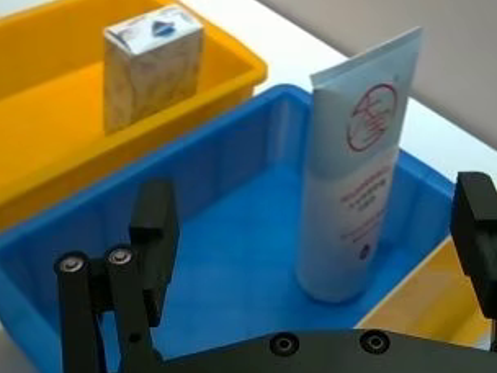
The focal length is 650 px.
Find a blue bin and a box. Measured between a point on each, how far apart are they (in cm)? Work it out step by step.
Blue bin: pixel (234, 170), depth ≈ 46.2 cm
Box: pixel (151, 69), depth ≈ 43.3 cm
Difference across the image ≈ 8.8 cm
Depth difference = 46.2 - 43.3 = 2.9 cm
Distance = √(difference across the image² + depth difference²) = √(8.8² + 2.9²) = 9.3 cm
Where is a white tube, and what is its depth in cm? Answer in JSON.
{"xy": [362, 94], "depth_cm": 29.8}
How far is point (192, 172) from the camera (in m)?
0.429
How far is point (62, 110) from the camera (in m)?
0.517
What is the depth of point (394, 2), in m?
0.559
